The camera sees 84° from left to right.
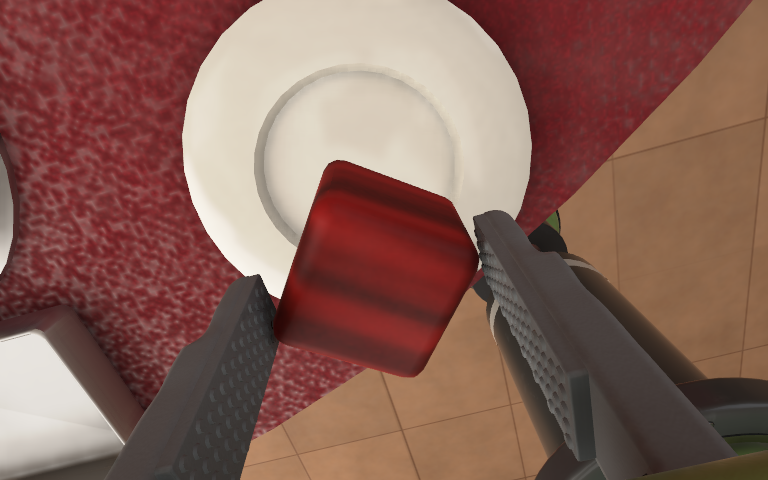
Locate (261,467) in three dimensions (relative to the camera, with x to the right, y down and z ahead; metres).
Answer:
(-0.434, 0.807, 1.528)

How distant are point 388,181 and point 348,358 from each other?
2.32 inches

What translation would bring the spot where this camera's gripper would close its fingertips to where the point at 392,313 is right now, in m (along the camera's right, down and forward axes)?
(0.006, 0.013, -0.023)

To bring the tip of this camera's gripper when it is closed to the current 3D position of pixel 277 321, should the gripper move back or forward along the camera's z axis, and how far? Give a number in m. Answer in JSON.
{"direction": "back", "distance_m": 0.020}

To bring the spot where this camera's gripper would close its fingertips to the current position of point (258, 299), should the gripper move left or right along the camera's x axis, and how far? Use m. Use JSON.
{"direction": "left", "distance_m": 0.035}

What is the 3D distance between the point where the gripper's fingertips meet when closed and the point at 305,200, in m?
0.151

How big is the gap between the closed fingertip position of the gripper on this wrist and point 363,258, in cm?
3.1

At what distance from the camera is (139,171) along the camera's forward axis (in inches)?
11.53

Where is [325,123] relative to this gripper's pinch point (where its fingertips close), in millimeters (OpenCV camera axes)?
(-32, -80, 119)

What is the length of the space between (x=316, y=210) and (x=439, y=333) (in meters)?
0.052

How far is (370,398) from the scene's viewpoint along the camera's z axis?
55.72 inches

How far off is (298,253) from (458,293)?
46 mm

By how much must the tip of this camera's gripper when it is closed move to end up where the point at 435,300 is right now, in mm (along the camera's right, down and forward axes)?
(18, 9, -24)

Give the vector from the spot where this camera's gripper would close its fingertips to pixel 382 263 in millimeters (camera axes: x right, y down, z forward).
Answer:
(3, -2, -30)

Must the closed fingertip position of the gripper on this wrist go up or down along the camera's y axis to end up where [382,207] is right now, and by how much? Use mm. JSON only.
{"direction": "up", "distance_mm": 17}

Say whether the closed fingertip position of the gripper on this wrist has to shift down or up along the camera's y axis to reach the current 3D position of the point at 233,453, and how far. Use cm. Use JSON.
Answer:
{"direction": "down", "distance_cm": 3.9}

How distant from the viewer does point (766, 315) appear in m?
1.341

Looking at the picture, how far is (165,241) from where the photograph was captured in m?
0.315

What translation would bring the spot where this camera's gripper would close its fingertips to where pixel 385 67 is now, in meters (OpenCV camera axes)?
(0.005, -0.107, 0.101)

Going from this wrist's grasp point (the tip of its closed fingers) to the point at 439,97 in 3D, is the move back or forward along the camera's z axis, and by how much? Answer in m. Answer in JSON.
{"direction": "forward", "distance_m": 0.108}
